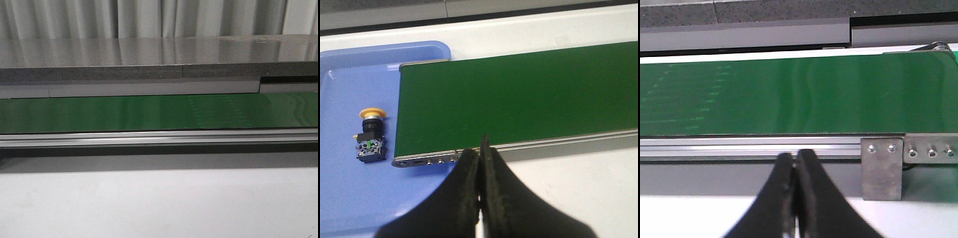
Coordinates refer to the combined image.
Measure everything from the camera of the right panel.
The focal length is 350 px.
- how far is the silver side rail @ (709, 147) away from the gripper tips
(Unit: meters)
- About 0.21 metres
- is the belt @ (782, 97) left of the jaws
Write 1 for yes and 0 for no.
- 1
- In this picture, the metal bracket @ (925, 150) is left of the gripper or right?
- Right
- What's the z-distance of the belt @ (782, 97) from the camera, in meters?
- About 0.35 metres
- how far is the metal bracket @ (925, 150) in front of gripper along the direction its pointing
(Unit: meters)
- About 0.14 metres
